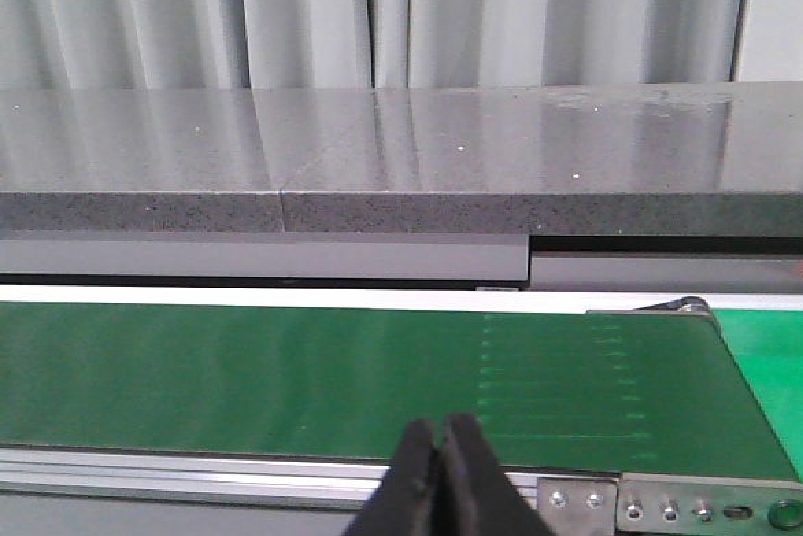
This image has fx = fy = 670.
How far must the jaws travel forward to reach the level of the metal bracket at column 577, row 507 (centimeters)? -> roughly 14.6 cm
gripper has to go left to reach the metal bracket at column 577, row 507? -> nope
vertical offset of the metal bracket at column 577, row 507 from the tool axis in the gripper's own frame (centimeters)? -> down by 12.4 cm
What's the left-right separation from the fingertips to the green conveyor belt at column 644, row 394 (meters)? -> right by 0.103 m
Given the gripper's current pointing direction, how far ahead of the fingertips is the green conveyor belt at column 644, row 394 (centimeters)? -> roughly 20.7 cm
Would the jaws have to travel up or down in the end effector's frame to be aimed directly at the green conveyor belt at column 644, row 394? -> down
